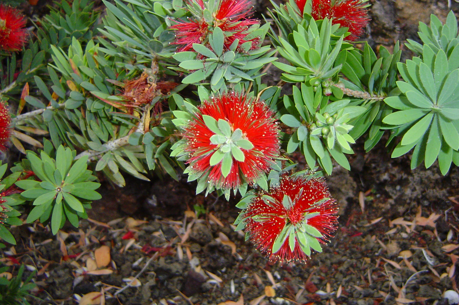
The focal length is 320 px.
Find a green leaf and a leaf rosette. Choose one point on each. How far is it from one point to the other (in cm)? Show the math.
Green leaf: at (433, 144), depth ≈ 22.1 cm
Leaf rosette: at (59, 188), depth ≈ 27.3 cm
Gap in the image plane ≈ 28.7 cm
Depth gap = 27.3 − 22.1 = 5.2 cm
Distance = √(gap in the image plane² + depth gap²) = √(28.7² + 5.2²) = 29.2 cm
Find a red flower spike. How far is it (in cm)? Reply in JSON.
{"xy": [249, 131], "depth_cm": 21.2}
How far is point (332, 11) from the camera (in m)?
0.253
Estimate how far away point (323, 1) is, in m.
0.251
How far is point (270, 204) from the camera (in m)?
0.255
